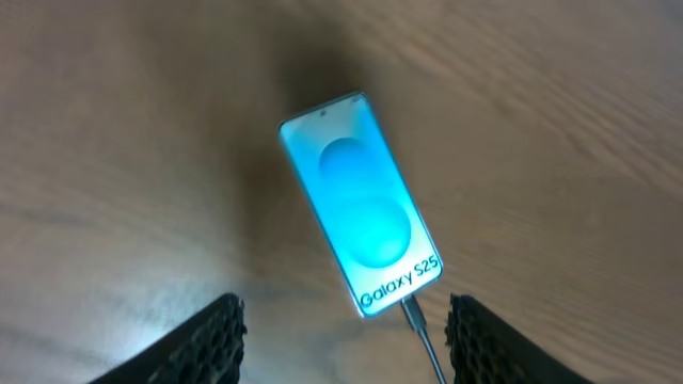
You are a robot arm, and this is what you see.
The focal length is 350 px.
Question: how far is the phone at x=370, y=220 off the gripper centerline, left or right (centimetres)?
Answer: Taken left-right from the claw, the phone at x=370, y=220 is located 1.8 centimetres right.

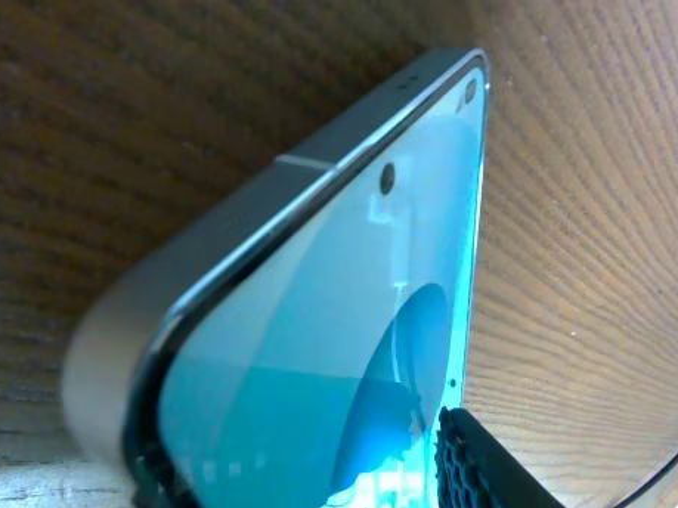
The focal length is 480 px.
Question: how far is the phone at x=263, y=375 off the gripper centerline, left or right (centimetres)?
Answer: Taken left-right from the claw, the phone at x=263, y=375 is located 1.1 centimetres left.

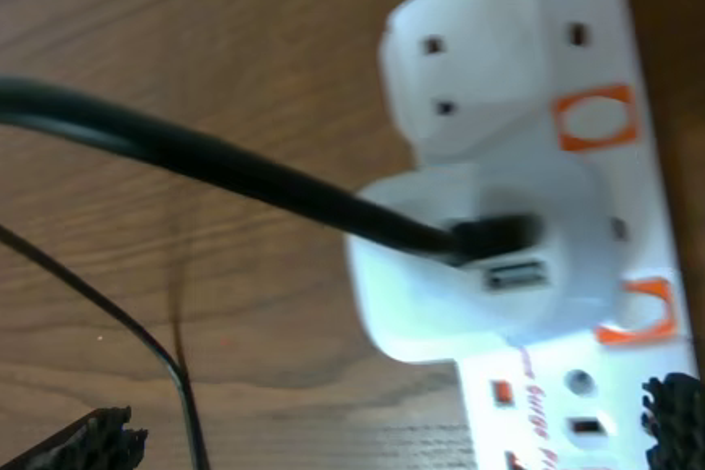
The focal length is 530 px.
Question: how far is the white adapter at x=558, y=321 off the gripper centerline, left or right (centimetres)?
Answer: Taken left-right from the claw, the white adapter at x=558, y=321 is located 4.4 centimetres right.

